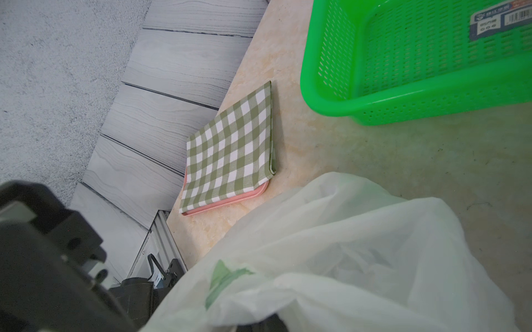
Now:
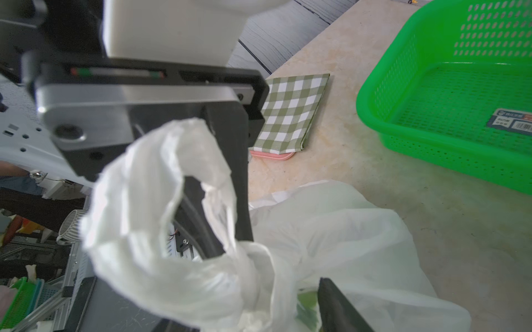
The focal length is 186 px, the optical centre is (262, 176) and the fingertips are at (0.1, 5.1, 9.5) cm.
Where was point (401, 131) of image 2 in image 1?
[372, 101]
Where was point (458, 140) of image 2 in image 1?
[446, 75]
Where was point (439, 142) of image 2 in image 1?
[425, 90]
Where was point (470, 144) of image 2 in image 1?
[465, 71]
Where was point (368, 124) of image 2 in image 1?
[327, 114]
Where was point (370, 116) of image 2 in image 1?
[326, 103]
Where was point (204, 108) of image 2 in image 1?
out of view
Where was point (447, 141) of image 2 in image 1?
[434, 84]
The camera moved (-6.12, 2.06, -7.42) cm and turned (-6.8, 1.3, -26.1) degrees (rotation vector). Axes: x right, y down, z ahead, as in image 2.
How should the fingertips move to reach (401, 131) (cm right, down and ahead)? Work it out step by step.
Same point in image 1: (372, 101)
Lens distortion: small
Corrected for the turn = (372, 101) rotated by (6.8, -1.3, 26.1) degrees = (398, 134)
Disparity in x = 398 − 401 = -3 px, too small to triangulate
Depth ≈ 24.1 cm
Right of the camera ≈ 18.0 cm
Down from the camera ≈ -5.5 cm
From the fingertips = (right, down, depth) − fingertips = (18.0, -5.5, 24.1) − (0.1, 5.1, 9.5) = (17.9, -10.6, 14.6) cm
Would closing now pinch that exact spot? no
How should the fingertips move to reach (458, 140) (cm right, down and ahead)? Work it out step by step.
Same point in image 1: (446, 75)
Lens distortion: small, but non-square pixels can throw off triangulation
Depth ≈ 20.8 cm
Right of the camera = (x − centre x) × depth / focal length = (458 − 262) × 20.8 / 186 = 21.9 cm
Down from the camera = (y − centre y) × depth / focal length = (140 − 176) × 20.8 / 186 = -4.0 cm
From the fingertips = (right, down, depth) − fingertips = (21.9, -4.0, 20.8) − (0.1, 5.1, 9.5) = (21.8, -9.1, 11.3) cm
Would closing now pinch that exact spot? no
